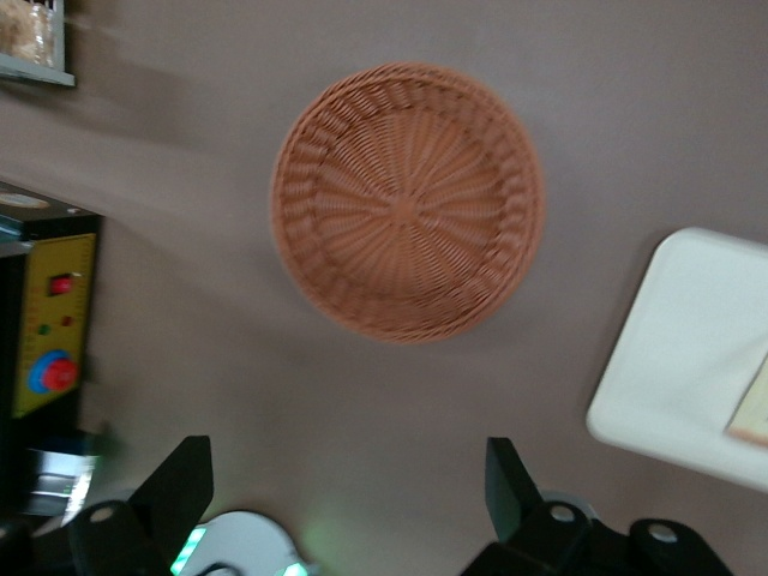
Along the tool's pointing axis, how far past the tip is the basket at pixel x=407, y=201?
39.3 centimetres
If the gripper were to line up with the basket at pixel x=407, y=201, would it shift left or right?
right
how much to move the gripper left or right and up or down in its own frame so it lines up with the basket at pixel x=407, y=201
right by 3.7 centimetres and up by 9.6 centimetres
